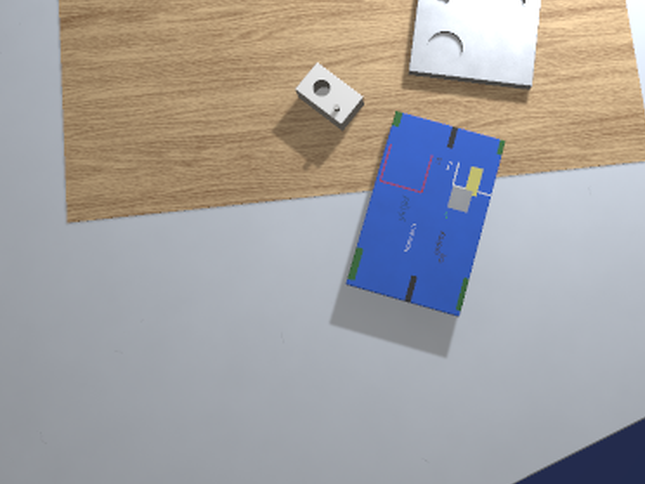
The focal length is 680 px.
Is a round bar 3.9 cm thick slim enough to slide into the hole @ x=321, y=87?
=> No.
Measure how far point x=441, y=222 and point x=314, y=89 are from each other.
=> 19.9 cm.
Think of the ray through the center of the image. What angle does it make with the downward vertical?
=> 7 degrees.
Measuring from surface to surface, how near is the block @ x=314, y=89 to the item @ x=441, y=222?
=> 3.7 cm.
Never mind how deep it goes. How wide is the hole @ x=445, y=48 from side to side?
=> 3.9 cm.
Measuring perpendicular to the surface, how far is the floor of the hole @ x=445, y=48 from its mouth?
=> 0.4 cm.
